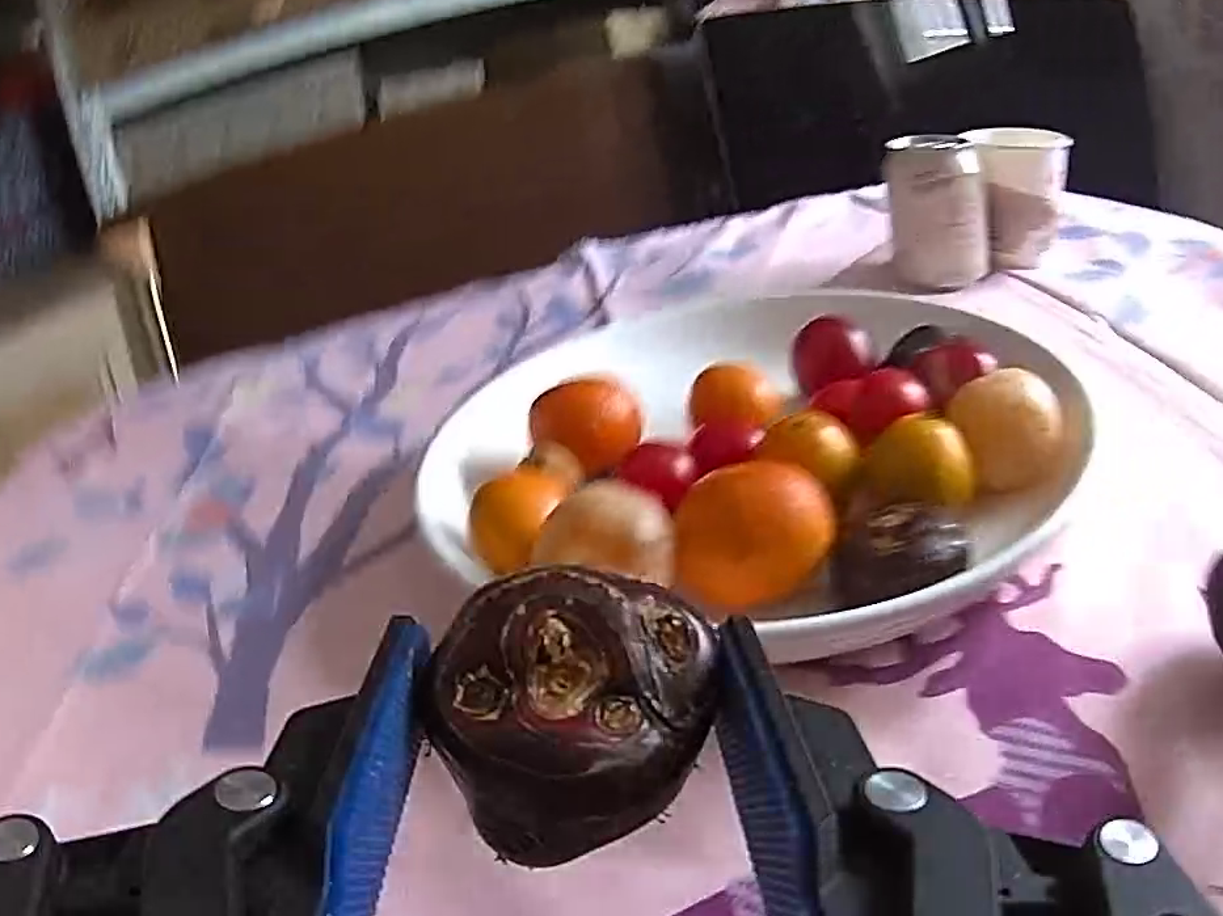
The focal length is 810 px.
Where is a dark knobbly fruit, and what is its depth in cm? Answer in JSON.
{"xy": [573, 710], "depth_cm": 10.4}
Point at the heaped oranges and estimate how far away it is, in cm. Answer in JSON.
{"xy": [754, 534], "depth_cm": 21.5}
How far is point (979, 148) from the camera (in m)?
0.431
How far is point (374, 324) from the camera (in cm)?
57.4
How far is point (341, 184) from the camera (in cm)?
109.7
